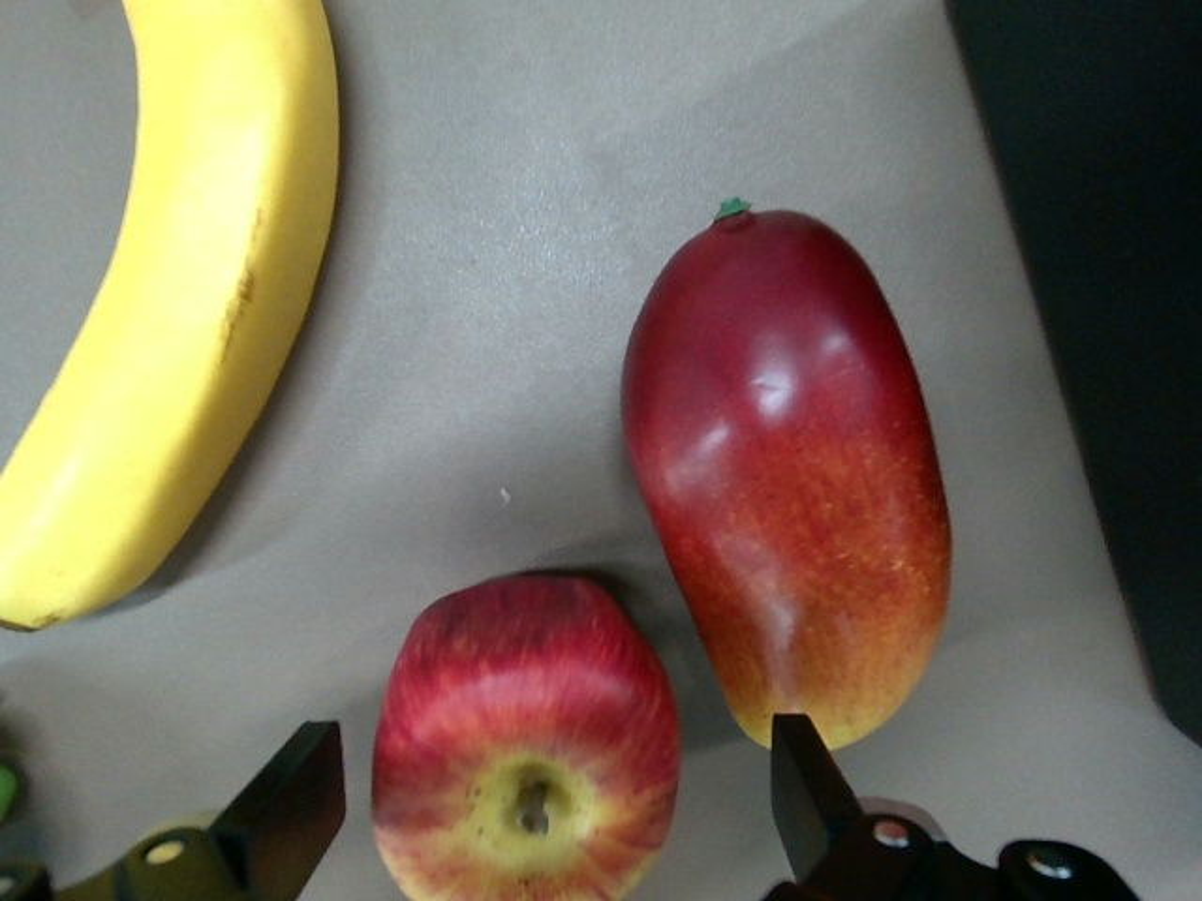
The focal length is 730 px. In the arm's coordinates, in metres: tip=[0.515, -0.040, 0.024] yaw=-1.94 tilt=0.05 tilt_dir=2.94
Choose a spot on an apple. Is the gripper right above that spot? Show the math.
Apple: at (528, 759)
Going straight down, the gripper lands at: (561, 733)
Offset right in the image ≈ -0.004 m
Offset up in the image ≈ 0.011 m (as if seen from straight overhead; perspective puts the point's pixel below the landing spot)
Image right, in the arm's axes = (cos(yaw), sin(yaw)) = (cos(-1.94), sin(-1.94)) = (-0.361, -0.933)
Image up, in the arm's axes = (-sin(yaw), cos(yaw)) = (0.933, -0.361)
Move = offset right × image right + offset up × image up = -0.004 × (-0.361, -0.933) + 0.011 × (0.933, -0.361) = (0.012, 0.000) m
New position = tip + move = (0.515, -0.040) + (0.012, 0.000) = (0.527, -0.040) m
Length of the move = √(0.012² + 0.000²) = 0.012 m
Lined up (within 0.02 m)? 0.012 < 0.02, so yes
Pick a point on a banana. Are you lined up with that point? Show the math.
Banana: at (147, 412)
Going straight down, the gripper lands at: (561, 733)
Offset right in the image ≈ -0.085 m
Offset up in the image ≈ 0.074 m
Image right, in the arm's axes = (cos(yaw), sin(yaw)) = (cos(-1.94), sin(-1.94)) = (-0.361, -0.933)
Image up, in the arm's axes = (-sin(yaw), cos(yaw)) = (0.933, -0.361)
Move = offset right × image right + offset up × image up = -0.085 × (-0.361, -0.933) + 0.074 × (0.933, -0.361) = (0.100, 0.053) m
New position = tip + move = (0.515, -0.040) + (0.100, 0.053) = (0.615, 0.013) m
Length of the move = √(0.100² + 0.053²) = 0.113 m
Lined up (within 0.02 m)? 0.113 ≥ 0.02, so no
